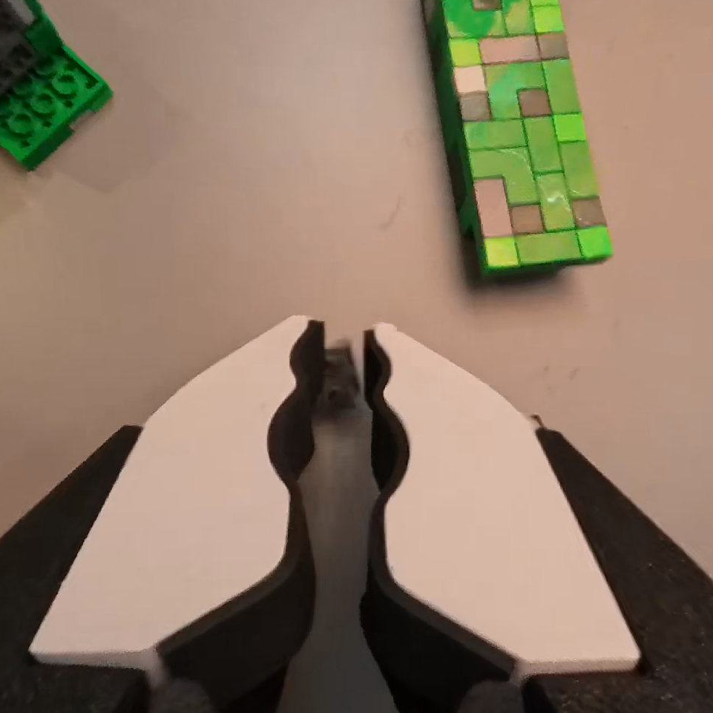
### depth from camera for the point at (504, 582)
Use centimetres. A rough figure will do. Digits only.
7

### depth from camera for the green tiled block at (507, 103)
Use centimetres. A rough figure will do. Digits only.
16

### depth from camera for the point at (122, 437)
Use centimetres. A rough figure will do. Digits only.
9

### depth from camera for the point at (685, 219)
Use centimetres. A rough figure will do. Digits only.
17

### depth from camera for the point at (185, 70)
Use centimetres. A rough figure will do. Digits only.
17

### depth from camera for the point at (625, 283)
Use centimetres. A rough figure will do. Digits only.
17

